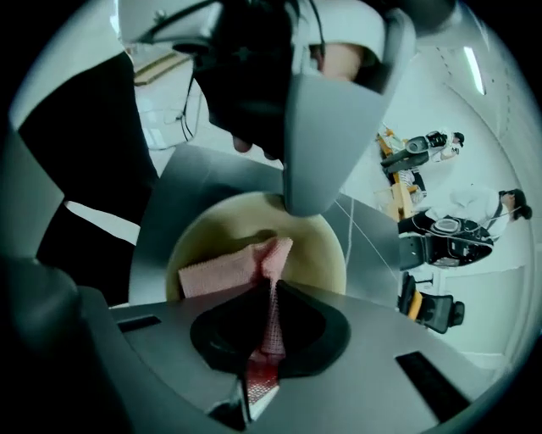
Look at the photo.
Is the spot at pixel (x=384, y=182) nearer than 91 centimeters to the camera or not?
No
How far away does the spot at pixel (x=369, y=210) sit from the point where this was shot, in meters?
The camera is 0.215 meters from the spot at pixel (x=369, y=210).
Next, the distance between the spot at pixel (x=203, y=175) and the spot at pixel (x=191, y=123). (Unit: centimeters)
Around 163.3 centimeters.
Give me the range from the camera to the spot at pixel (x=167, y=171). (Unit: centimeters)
12.3 centimeters.
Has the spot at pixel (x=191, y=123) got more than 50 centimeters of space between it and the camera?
Yes
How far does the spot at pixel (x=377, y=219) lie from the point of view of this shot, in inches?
I'd estimate 8.7 inches.
